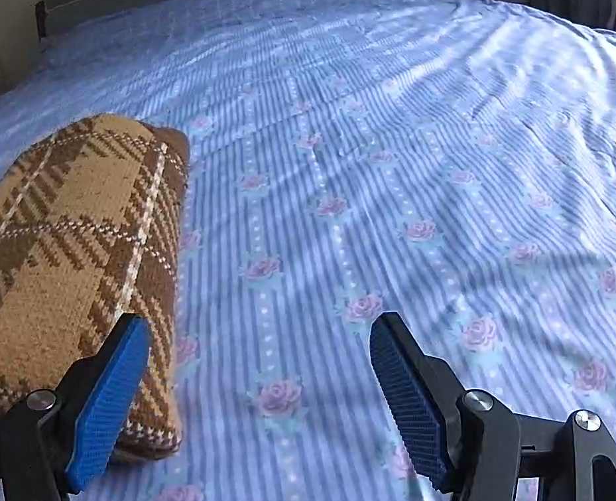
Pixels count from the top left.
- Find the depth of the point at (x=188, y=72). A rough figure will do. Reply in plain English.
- The depth of the point at (x=188, y=72) is 0.57 metres.
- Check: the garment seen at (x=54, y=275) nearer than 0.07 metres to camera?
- no
